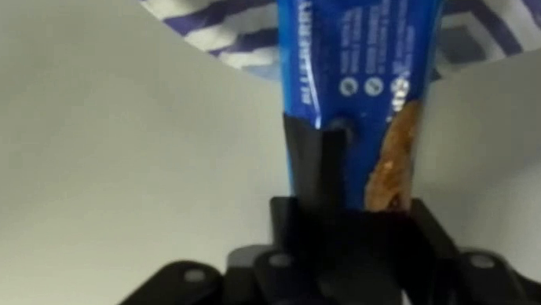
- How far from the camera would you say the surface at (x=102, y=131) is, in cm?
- Roughly 18.0 centimeters.
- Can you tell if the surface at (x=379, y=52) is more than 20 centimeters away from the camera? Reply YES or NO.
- NO
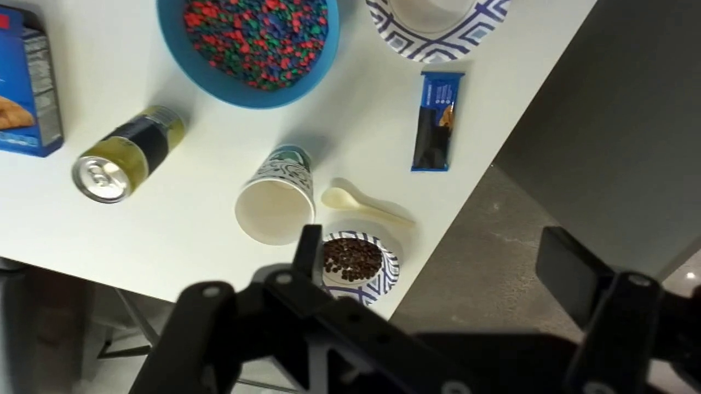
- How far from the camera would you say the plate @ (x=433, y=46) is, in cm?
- Roughly 43.4 centimeters.
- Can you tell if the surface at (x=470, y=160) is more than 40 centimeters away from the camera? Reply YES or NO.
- YES
